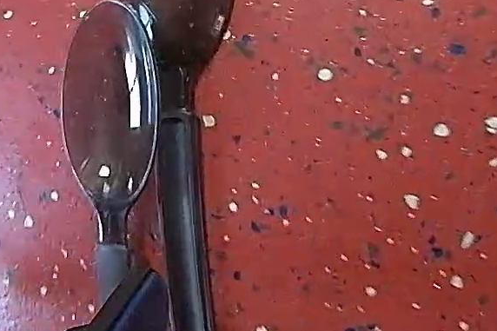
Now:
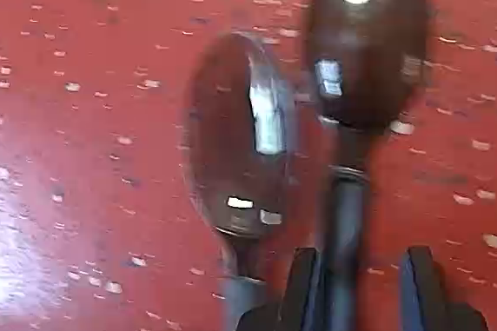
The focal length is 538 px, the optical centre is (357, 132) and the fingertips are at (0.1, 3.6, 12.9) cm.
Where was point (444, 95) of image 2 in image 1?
[372, 44]
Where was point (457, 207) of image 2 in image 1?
[375, 161]
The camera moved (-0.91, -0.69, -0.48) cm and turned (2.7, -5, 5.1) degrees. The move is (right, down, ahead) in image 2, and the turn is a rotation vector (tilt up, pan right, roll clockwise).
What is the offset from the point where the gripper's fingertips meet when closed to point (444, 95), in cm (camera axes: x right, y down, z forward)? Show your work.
Match in image 1: (372, 44)
Lens distortion: small
With the camera's turn undone = (372, 44) rotated by (-2.7, 5, -5.1) degrees = (412, 66)
Disparity in x = 412 − 444 = -32 px
Pixels from centre = 412 − 357 = 55 px
Depth = (focal length × move right − pixels from centre × move ahead) / disparity = (538 × (-0.91) − 55 × (-0.48)) / (-32) = (-489.58 − (-26.4)) / (-32) = -463.18 / (-32) = 14.5 cm
Right of the camera = (x − centre x) × depth / focal length = (444 − 357) × 14.5 / 538 = 2.3 cm
Down from the camera = (y − centre y) × depth / focal length = (95 − 132) × 14.5 / 538 = -1.0 cm
From the fingertips = (right, down, depth) − fingertips = (2.3, -1.0, 14.5) − (0.1, 3.6, 12.9) = (2.2, -4.6, 1.6) cm
Is that point where the fingertips would close? no
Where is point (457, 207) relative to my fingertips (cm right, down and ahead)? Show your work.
Match in image 1: (375, 161)
Lens distortion: too large to triangulate
Depth by eye ≈ 14.0 cm
Right of the camera = (x − centre x) × depth / focal length = (457 − 357) × 14.0 / 538 = 2.6 cm
Down from the camera = (y − centre y) × depth / focal length = (207 − 132) × 14.0 / 538 = 2.0 cm
From the fingertips = (right, down, depth) − fingertips = (2.6, 2.0, 14.0) − (0.1, 3.6, 12.9) = (2.5, -1.6, 1.1) cm
Is that point where the fingertips would close? maybe
